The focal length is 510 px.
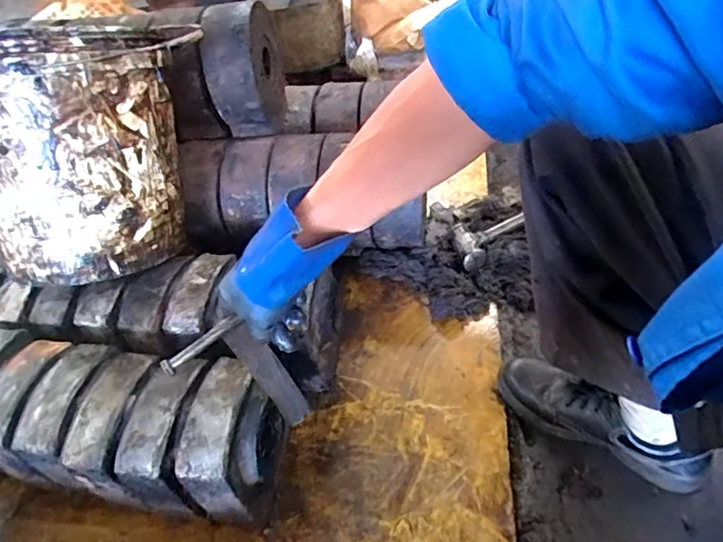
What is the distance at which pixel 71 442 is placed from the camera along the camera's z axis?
0.588 metres

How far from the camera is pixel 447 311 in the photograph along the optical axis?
0.833 meters

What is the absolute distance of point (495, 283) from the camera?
89.7 cm

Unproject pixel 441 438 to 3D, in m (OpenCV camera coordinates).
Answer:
(0.112, 0.233, 0.725)

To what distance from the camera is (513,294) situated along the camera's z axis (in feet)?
2.884

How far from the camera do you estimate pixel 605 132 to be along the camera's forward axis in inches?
14.64

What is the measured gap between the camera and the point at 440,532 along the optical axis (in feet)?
2.091

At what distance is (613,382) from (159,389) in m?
0.545

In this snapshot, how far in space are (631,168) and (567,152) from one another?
0.057 metres

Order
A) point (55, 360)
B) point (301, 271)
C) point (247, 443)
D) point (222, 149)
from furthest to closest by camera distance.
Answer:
1. point (222, 149)
2. point (55, 360)
3. point (247, 443)
4. point (301, 271)

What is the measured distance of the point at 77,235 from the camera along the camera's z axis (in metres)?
0.687

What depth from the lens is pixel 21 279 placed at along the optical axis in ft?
2.386

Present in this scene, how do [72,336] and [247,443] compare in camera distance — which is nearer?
[247,443]

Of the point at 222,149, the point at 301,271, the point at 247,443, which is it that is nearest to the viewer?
the point at 301,271

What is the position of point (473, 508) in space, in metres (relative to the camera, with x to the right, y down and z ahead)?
(0.140, 0.296, 0.652)

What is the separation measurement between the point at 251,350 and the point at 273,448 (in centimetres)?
18.3

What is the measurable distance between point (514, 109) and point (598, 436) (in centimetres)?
45.5

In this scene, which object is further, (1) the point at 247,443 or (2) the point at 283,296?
(1) the point at 247,443

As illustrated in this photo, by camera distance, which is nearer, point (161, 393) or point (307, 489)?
point (161, 393)

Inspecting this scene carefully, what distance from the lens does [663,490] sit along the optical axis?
645 millimetres

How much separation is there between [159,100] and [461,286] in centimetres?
56.7

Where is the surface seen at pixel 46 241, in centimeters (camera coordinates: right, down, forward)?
(-42.1, -4.1, 67.7)

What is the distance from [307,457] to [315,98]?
2.277ft
